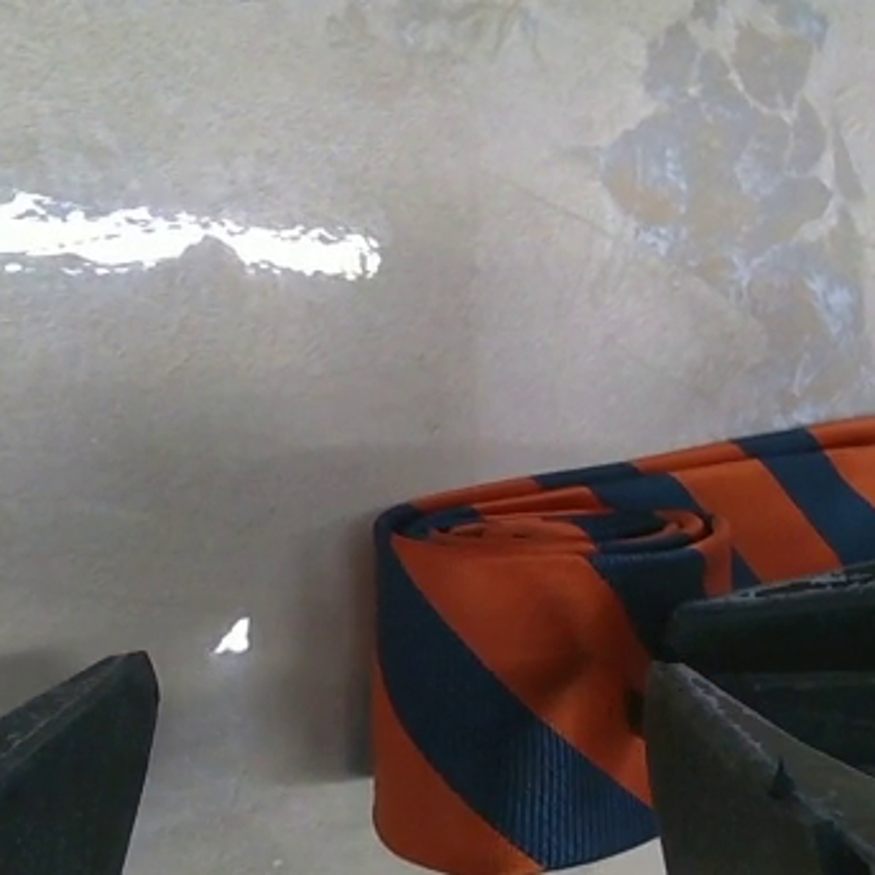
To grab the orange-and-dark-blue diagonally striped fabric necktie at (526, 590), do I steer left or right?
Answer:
right
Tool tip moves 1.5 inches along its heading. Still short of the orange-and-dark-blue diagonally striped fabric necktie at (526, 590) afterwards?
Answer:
no
